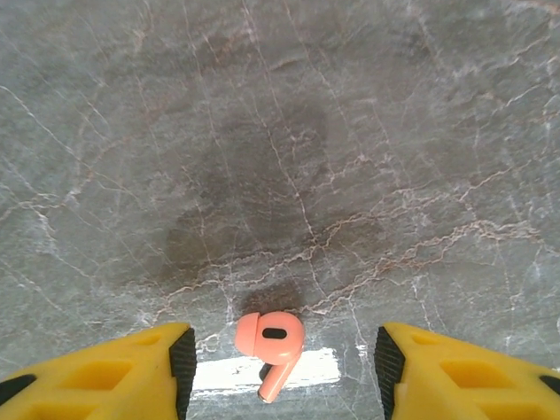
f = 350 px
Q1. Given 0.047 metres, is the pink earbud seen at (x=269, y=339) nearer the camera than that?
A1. Nope

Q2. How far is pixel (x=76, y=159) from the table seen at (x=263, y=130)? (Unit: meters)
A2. 0.056 metres

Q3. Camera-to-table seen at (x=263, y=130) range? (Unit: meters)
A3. 0.102 metres

